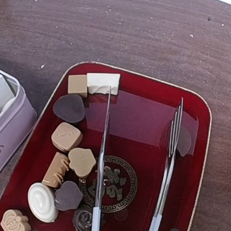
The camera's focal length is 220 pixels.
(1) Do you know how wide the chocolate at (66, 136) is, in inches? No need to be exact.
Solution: 1 in
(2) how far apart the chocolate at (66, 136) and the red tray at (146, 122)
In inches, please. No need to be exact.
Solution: 3 in
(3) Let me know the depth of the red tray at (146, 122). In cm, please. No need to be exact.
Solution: 23 cm
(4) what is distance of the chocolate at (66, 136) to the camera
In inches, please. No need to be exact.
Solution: 8 in
